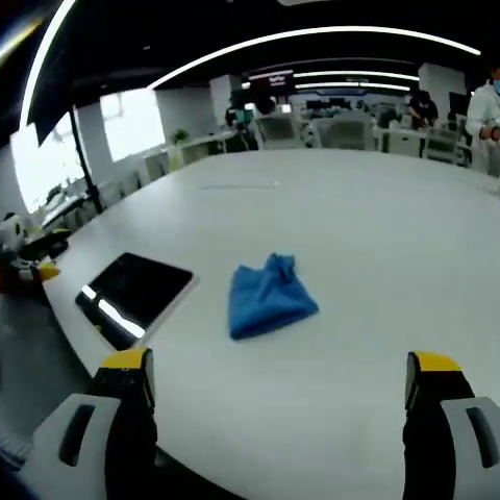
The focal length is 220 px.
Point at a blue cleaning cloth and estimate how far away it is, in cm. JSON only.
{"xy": [271, 299], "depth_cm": 24.6}
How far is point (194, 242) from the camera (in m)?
0.40
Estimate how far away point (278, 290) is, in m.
0.26
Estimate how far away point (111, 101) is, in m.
2.73
